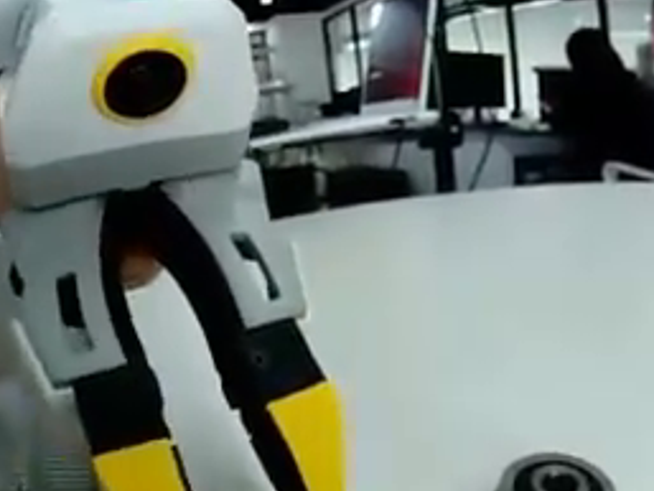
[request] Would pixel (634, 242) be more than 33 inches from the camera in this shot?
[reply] No
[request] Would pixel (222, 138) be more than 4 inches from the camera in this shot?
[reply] Yes
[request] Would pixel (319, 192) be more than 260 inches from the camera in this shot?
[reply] No
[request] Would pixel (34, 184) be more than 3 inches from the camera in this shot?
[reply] Yes
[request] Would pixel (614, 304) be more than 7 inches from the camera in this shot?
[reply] Yes
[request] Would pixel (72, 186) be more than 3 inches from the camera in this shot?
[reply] Yes
